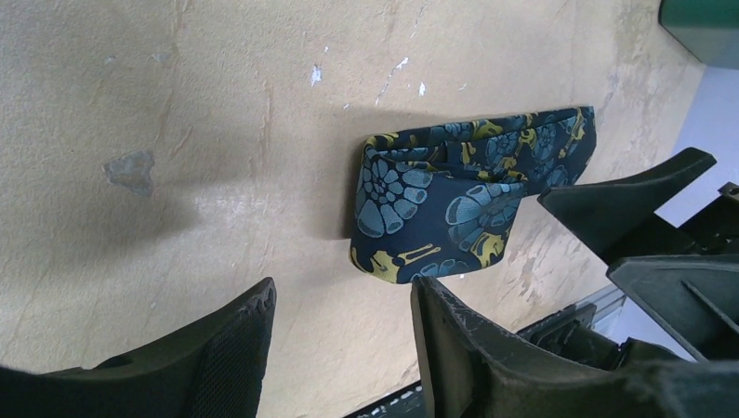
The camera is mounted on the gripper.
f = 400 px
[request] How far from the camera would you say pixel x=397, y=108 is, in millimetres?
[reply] Around 219 millimetres.
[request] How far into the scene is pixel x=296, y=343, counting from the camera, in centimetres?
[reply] The depth is 22.8 centimetres.
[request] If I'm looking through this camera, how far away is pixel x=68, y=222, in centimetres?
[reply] Estimated at 13.6 centimetres.
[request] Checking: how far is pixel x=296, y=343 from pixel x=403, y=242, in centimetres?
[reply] Around 9.4 centimetres.
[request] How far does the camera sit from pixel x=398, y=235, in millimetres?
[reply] 187 millimetres from the camera.
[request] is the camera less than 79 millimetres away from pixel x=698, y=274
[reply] No.
